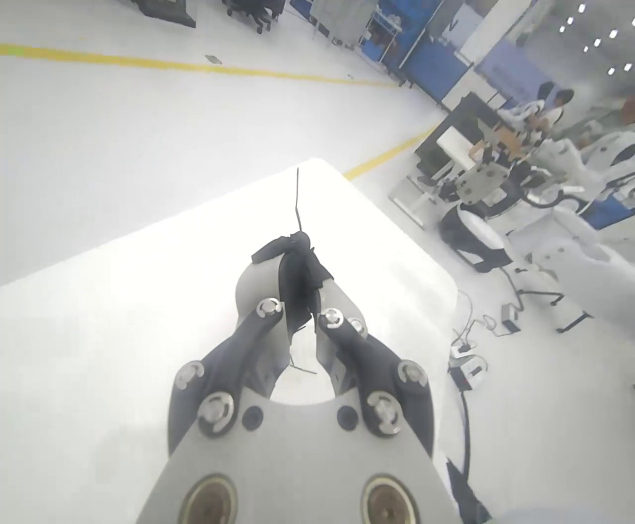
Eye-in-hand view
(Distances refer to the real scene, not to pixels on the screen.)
(1) Compute the norm of the vector from the point at <457, 373> to the point at <422, 215>.
Solution: 5.1 ft.
(2) Is distance camera to the point at <422, 215> smaller than 5 ft? Return a boolean.
Solution: False
(3) Say how much deeper the point at <435, 113> sits than the point at <239, 264>.
Solution: 14.4 ft.
(4) how far away is the point at <548, 321> from the camera in this shot
Solution: 7.5 ft.
(5) If you measured from the camera, would the point at <457, 373> or the point at <447, 259> be closer?
Solution: The point at <457, 373>.
